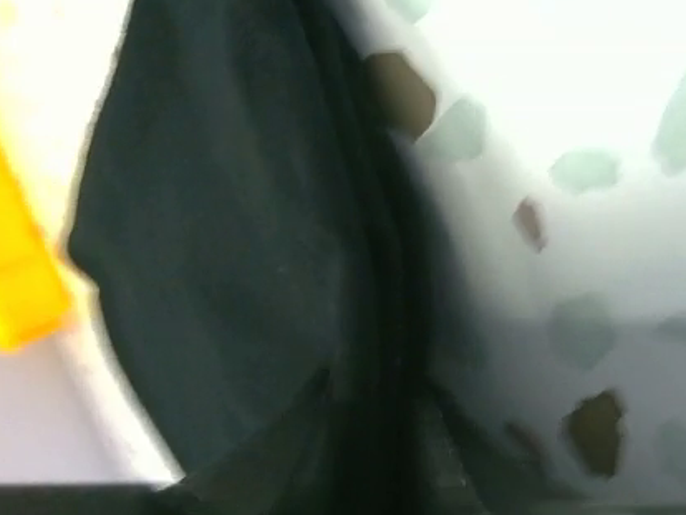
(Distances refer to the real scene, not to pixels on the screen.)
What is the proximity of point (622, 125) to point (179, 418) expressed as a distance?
0.23 metres

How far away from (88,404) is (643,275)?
28.51 inches

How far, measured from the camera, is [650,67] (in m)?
0.08

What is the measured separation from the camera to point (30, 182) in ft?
1.56

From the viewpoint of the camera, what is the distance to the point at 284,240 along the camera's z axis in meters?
0.16

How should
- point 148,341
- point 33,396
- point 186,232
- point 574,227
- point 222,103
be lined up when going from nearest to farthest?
point 574,227, point 222,103, point 186,232, point 148,341, point 33,396

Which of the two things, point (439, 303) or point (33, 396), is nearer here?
point (439, 303)

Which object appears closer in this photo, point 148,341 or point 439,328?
point 439,328

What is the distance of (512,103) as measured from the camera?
0.330ft

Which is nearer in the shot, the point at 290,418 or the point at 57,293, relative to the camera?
the point at 290,418

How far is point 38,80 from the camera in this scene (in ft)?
1.13

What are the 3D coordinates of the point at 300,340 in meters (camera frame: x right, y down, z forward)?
(-0.011, 0.021, 0.168)

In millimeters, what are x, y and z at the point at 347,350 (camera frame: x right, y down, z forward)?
(1, 17, 121)

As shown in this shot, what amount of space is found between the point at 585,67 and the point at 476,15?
21 mm

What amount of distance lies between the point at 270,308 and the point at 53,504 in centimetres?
14.2

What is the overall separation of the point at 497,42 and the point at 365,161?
0.114 feet

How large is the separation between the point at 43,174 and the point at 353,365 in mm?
367

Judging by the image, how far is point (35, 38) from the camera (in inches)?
12.51

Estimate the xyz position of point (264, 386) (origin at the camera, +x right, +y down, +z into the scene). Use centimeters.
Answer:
(-2.4, 3.9, 19.7)

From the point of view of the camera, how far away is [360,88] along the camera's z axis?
0.13m

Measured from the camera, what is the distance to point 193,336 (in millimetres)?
232

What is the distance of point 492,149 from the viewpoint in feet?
0.35

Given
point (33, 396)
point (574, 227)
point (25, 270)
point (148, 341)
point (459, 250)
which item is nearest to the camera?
point (574, 227)
